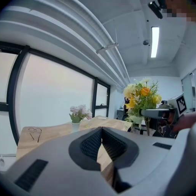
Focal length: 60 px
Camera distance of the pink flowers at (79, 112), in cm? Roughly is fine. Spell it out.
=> thirty-two centimetres
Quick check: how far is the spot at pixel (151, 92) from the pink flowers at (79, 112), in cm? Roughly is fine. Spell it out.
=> thirty-five centimetres
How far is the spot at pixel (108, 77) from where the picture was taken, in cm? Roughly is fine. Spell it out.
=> one hundred sixty-three centimetres
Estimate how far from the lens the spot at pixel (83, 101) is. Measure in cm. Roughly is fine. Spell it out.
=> one hundred thirty-nine centimetres
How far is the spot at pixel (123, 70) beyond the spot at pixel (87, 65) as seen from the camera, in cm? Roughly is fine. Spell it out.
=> thirty-seven centimetres
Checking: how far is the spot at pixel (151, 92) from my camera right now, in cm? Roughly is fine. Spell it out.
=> sixteen centimetres
